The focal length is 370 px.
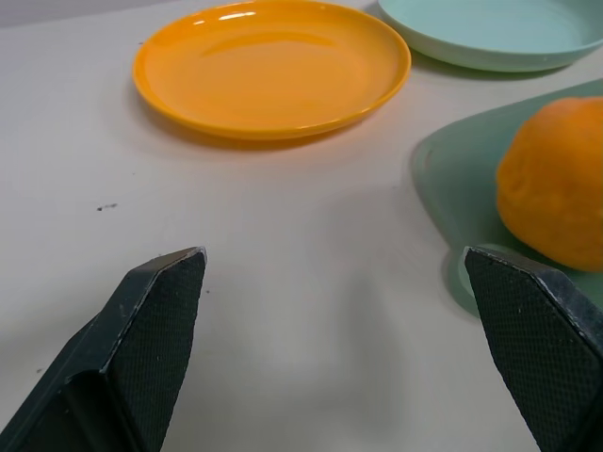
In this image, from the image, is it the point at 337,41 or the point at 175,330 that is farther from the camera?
the point at 337,41

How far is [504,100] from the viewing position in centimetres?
25.7

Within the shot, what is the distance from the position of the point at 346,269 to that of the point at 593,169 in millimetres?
99

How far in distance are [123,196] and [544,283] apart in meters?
0.198

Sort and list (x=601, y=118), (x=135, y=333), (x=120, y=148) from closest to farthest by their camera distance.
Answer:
1. (x=135, y=333)
2. (x=601, y=118)
3. (x=120, y=148)

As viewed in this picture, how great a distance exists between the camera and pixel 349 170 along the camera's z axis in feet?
0.700

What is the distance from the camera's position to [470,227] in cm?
18.1

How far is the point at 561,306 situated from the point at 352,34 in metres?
0.303

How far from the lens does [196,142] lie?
0.234 m

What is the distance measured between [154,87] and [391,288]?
0.212 meters

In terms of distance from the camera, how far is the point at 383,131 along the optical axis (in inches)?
9.36

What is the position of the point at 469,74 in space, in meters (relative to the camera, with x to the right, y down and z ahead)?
(0.129, -0.117, 0.283)

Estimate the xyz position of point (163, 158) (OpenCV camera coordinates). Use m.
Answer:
(-0.083, -0.042, 0.224)

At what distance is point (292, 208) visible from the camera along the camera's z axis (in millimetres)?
195

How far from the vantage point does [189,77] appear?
27.9cm

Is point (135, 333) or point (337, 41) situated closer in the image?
point (135, 333)

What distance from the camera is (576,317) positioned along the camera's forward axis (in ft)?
0.208

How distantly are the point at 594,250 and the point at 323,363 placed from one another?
0.110 m

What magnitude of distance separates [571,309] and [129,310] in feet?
0.257

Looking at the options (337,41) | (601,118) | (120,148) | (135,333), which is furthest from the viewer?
(337,41)

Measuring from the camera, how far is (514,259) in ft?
0.275

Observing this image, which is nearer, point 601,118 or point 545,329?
point 545,329

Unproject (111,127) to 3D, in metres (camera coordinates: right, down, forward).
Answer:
(-0.126, -0.066, 0.245)
